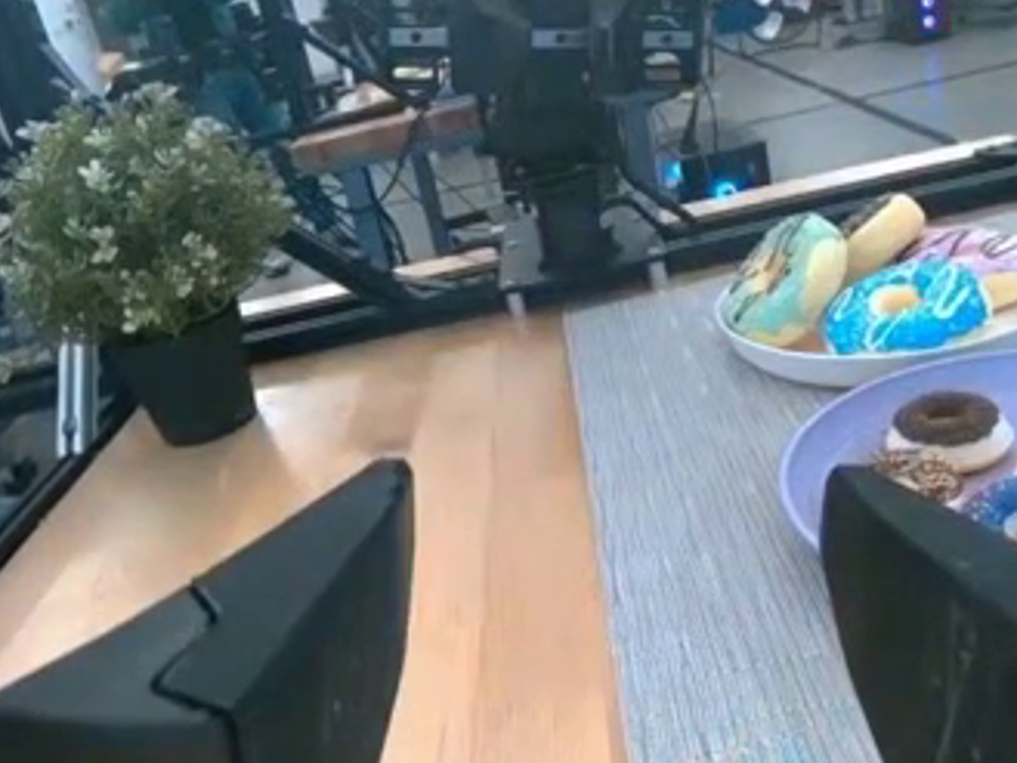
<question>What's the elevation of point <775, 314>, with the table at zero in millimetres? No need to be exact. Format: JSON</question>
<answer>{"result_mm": 27}</answer>
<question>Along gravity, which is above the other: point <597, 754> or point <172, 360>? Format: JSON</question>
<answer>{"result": "point <172, 360>"}</answer>
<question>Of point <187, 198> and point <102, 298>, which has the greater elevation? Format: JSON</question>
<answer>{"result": "point <187, 198>"}</answer>
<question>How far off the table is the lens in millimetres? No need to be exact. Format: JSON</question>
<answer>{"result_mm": 242}</answer>
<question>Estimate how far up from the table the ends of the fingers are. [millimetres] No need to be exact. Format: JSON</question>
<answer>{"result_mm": 182}</answer>
